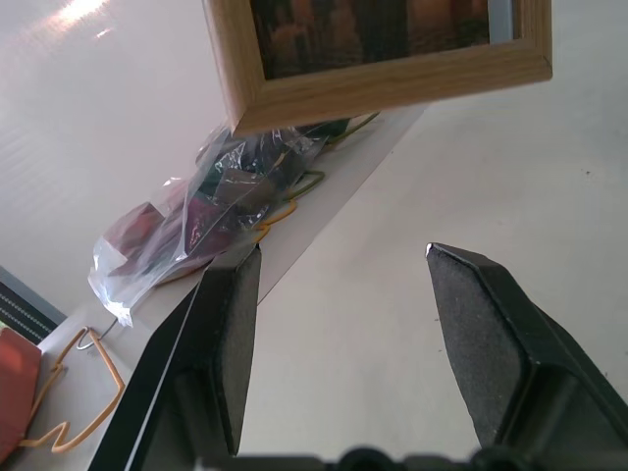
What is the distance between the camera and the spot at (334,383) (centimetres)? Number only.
17.2
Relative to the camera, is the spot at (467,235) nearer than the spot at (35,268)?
Yes.
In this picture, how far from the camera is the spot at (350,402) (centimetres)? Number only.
15.8
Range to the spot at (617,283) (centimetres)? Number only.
13.1
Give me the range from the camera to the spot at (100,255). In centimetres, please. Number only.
42.3
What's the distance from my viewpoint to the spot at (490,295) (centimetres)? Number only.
7.2
